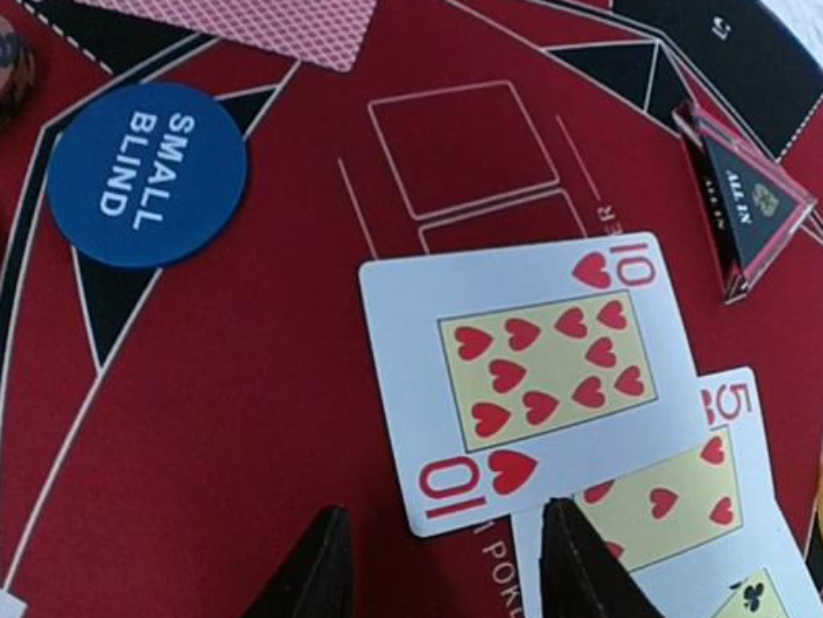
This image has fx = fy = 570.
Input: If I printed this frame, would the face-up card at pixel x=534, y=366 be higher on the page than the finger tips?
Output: yes
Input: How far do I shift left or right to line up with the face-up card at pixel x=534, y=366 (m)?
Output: right: 0.021 m
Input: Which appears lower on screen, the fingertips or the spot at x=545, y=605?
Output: the spot at x=545, y=605
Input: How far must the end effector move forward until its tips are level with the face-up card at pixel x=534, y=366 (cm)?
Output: approximately 4.6 cm
